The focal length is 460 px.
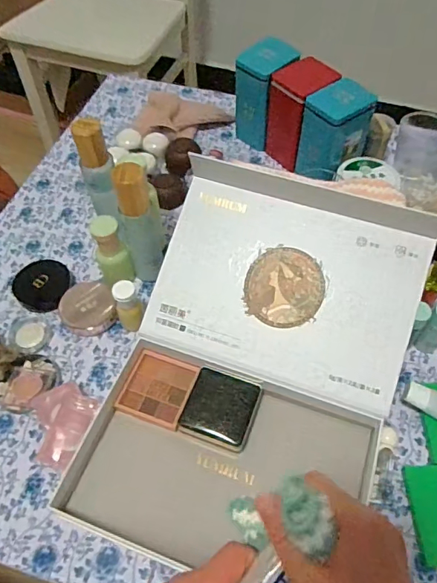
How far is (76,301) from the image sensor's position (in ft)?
1.92

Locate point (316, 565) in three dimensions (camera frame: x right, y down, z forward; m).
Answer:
(0.055, 0.153, 0.257)

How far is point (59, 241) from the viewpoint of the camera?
66.8 centimetres

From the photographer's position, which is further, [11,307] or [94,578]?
[11,307]

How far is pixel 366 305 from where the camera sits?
494 mm

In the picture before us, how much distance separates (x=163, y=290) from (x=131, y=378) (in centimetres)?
10.6

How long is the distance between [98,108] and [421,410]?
0.73m

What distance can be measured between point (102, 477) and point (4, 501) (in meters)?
0.10

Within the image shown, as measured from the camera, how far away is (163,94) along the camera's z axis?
0.82 meters

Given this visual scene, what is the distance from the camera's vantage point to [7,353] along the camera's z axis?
530 millimetres

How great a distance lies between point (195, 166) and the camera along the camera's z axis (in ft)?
1.78

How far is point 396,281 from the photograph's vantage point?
0.49m

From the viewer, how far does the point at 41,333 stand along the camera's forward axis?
1.894 feet

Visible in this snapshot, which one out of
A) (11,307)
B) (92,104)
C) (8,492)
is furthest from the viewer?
(92,104)

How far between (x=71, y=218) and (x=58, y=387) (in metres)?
0.27

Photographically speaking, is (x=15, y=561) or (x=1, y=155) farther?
(x=1, y=155)

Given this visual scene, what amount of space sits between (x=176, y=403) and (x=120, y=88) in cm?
64.4

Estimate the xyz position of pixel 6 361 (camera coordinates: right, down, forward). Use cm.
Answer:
(-23.8, 7.9, 52.9)

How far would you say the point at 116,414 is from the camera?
510mm

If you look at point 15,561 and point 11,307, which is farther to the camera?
point 11,307

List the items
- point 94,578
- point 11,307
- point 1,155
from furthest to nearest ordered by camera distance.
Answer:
1. point 1,155
2. point 11,307
3. point 94,578

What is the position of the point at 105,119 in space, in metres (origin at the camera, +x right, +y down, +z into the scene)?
(-0.201, -0.306, 0.826)

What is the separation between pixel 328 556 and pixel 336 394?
0.792ft
